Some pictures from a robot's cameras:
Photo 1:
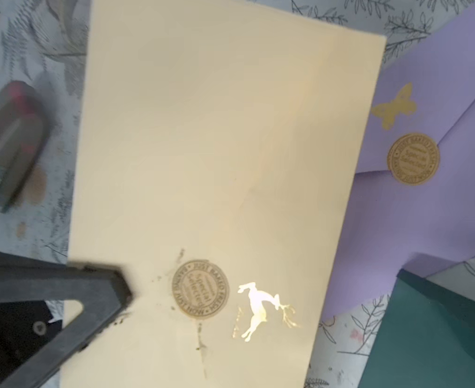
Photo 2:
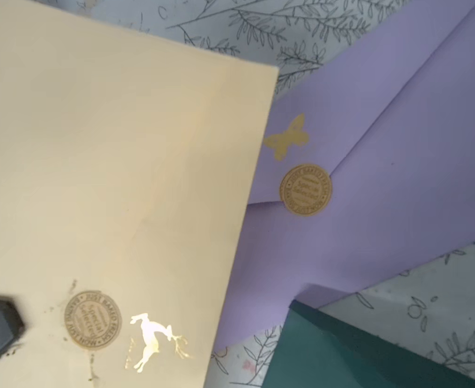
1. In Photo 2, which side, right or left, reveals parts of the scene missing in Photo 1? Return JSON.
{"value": "right"}
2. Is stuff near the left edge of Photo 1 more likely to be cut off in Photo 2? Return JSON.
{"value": "yes"}
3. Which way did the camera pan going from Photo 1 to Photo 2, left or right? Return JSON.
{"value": "right"}
